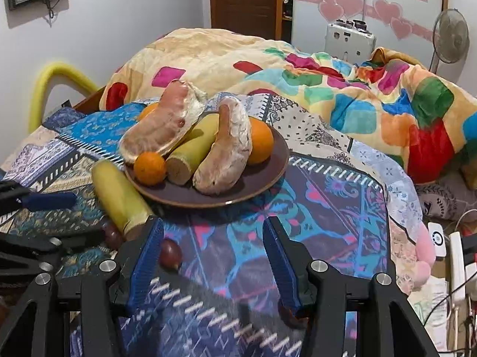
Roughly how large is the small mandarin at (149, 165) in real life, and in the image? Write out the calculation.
Physical size ≈ 3.4 cm
Edge pixels: (149, 152), (149, 186)
Size in pixels = 186 − 152 = 34 px
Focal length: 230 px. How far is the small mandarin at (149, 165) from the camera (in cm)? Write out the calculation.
Distance from the camera = focal length × physical size / size in pixels = 230 × 3.4 / 34 = 23.0 cm
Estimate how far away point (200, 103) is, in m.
0.244
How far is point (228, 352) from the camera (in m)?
0.118
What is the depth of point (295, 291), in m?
0.065
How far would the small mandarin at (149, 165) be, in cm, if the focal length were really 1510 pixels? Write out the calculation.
Distance from the camera = focal length × physical size / size in pixels = 1510 × 3.4 / 34 = 151.0 cm
